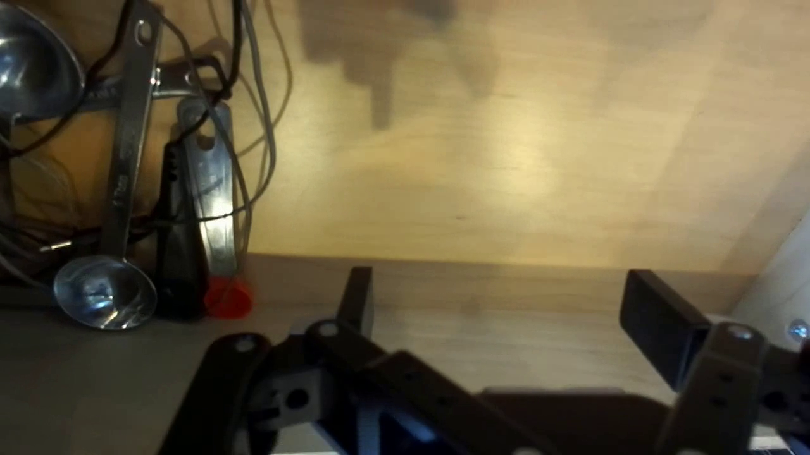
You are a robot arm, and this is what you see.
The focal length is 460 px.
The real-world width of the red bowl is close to 23 mm.
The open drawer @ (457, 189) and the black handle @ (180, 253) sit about 132 mm from each other.
